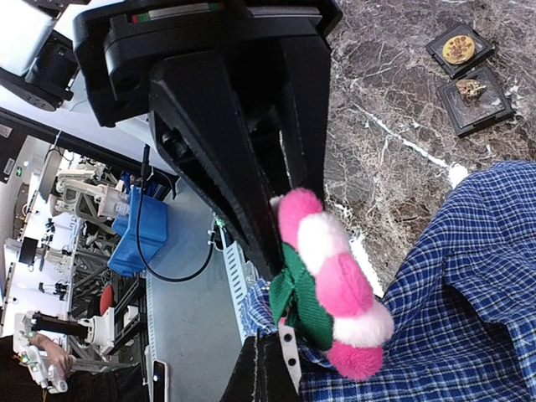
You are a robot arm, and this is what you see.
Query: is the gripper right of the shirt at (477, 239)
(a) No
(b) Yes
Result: a
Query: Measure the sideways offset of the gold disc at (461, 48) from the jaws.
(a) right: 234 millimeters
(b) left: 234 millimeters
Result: a
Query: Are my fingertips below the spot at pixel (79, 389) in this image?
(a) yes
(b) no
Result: b
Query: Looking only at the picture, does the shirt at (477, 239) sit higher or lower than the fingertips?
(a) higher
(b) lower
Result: a
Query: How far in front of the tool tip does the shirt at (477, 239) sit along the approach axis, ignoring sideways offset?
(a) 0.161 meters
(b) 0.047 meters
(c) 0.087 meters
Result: b
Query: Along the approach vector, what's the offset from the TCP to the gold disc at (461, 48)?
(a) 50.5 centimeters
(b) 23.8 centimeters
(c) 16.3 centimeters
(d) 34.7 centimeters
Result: b
